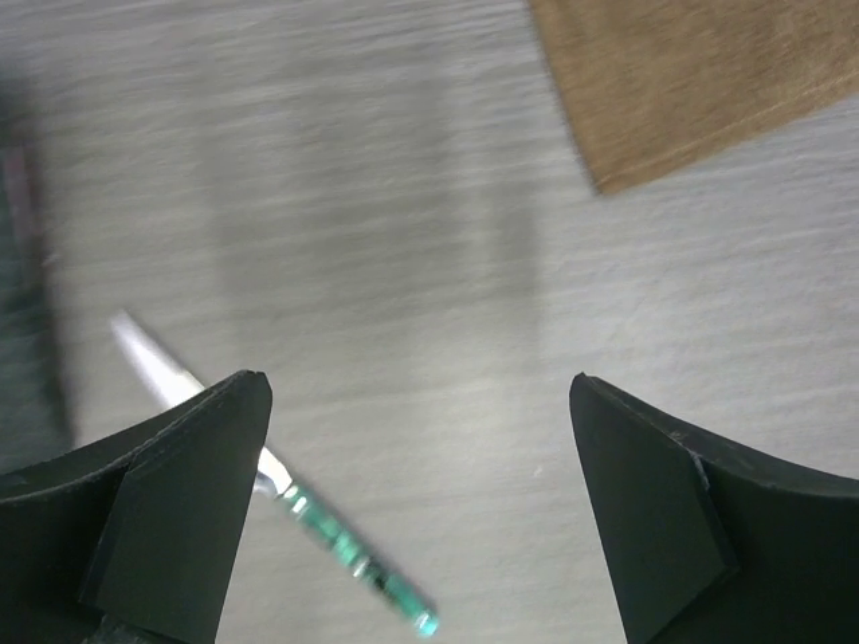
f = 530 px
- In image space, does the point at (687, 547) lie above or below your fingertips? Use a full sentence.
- In the 2D image, the point at (687, 547) is below the fingertips.
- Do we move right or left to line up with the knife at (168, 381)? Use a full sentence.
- To reach the knife at (168, 381), the hand has to go left.
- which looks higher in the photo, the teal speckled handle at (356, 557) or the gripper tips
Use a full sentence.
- The gripper tips are higher in the photo.
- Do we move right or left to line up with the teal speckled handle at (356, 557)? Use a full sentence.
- To reach the teal speckled handle at (356, 557), the hand has to go left.
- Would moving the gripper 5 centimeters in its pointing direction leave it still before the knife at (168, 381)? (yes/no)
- Yes.
